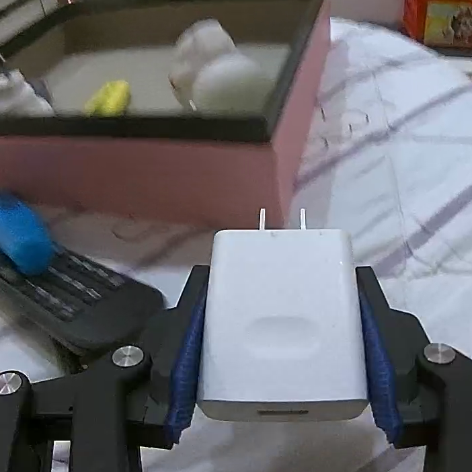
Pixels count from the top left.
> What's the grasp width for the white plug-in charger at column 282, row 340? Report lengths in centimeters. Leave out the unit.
3.7
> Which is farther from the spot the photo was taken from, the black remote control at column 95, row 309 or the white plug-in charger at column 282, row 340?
black remote control
